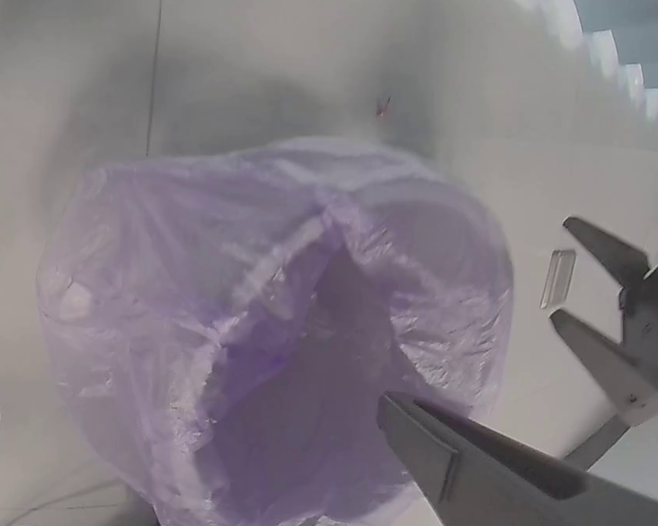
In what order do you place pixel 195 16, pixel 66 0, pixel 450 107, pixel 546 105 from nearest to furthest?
pixel 66 0
pixel 195 16
pixel 450 107
pixel 546 105

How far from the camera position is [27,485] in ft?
1.13

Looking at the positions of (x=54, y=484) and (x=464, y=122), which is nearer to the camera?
(x=54, y=484)

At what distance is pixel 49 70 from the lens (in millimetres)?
262

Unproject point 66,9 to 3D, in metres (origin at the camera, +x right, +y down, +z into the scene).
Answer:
(-0.211, -0.220, 0.255)

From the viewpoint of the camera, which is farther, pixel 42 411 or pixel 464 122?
pixel 464 122

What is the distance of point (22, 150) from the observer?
0.27 meters

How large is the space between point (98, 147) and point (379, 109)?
0.32 m

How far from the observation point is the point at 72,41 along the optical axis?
266mm

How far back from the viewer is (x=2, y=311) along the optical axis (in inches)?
11.42

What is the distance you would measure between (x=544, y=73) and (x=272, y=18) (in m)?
0.53

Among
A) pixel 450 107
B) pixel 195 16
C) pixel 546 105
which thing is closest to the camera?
pixel 195 16

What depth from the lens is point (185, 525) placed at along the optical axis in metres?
0.16

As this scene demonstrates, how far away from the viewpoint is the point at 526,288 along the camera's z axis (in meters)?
0.76

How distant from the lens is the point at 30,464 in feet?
1.11

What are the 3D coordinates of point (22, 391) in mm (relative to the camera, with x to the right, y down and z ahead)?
(-287, 141, 318)

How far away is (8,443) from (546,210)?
0.88 m

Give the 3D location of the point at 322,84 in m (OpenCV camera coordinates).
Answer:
(0.001, -0.189, 0.421)

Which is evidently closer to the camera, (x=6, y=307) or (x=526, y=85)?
(x=6, y=307)

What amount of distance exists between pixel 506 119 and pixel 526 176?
0.358ft

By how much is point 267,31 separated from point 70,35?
0.20 meters

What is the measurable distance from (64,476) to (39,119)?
389 mm

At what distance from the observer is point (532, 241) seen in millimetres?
737
